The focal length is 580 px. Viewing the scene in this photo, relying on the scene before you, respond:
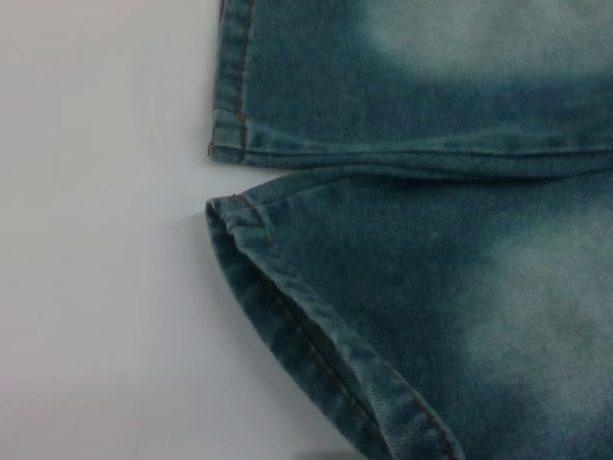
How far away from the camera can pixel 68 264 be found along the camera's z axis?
22.8 centimetres

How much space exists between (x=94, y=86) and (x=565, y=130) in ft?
0.67

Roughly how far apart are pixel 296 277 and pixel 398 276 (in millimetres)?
38

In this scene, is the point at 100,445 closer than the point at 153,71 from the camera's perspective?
Yes

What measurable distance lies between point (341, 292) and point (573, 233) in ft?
0.29

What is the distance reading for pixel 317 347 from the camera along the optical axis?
20.3cm

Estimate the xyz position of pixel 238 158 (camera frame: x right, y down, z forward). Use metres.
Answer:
(-0.026, -0.031, 0.244)

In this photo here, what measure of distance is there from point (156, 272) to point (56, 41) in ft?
0.47

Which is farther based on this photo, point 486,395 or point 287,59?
point 287,59

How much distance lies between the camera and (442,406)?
19.2cm

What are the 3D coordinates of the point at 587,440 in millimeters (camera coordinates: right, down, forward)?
(91, 66, 185)

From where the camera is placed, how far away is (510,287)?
21.1 centimetres

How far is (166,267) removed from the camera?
224 millimetres

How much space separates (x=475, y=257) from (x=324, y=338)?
6.5 centimetres

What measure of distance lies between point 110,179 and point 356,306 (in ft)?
0.38

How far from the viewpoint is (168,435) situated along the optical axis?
19.5 centimetres

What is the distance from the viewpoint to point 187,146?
0.822 ft

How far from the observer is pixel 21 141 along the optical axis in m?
0.26

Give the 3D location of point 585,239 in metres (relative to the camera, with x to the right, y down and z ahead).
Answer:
(0.106, 0.002, 0.219)

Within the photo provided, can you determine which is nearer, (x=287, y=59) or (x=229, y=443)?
(x=229, y=443)

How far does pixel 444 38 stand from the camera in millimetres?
269
